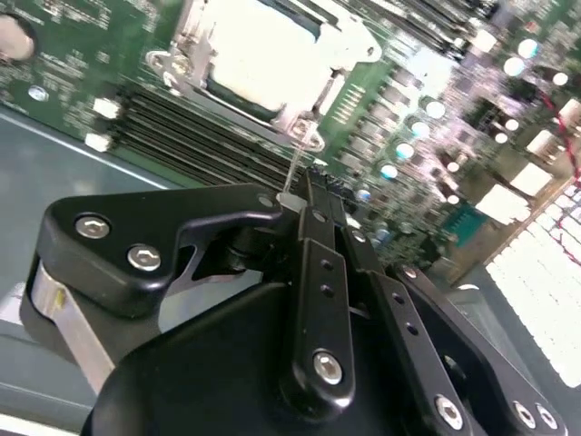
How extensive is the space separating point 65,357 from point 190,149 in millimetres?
146

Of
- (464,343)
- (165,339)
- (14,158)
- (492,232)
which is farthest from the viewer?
(492,232)

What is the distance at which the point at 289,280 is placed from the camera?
93 mm

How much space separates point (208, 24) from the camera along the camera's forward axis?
16.9 centimetres

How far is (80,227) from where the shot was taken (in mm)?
71

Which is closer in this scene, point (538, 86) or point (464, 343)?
point (464, 343)

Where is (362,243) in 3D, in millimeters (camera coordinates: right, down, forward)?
(24, 9, 120)

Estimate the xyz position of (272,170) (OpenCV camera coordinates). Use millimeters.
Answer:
(-10, -27, 214)

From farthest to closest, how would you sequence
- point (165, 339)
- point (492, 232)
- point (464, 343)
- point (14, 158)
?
point (492, 232) → point (14, 158) → point (464, 343) → point (165, 339)

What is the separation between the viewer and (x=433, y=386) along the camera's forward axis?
68mm

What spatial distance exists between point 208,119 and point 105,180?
0.065m

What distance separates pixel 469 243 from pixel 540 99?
0.089 metres

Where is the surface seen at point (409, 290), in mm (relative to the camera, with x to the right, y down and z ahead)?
(36, 22, 108)

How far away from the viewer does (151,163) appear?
0.212 m

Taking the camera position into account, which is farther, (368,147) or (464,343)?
(368,147)

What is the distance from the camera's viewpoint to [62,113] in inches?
7.84

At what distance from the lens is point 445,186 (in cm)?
21.9

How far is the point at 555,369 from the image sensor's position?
0.496 ft

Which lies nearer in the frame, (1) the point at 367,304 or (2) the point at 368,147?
(1) the point at 367,304

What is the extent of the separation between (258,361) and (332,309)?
2.0 centimetres

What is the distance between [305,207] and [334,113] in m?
0.096

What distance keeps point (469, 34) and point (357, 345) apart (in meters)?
0.157

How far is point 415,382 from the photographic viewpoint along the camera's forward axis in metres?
0.067
